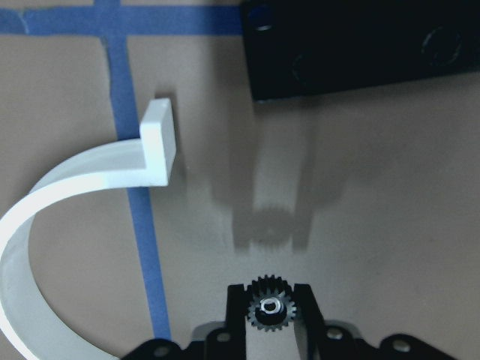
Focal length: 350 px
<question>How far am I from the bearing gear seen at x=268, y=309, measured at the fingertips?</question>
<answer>0.5 cm</answer>
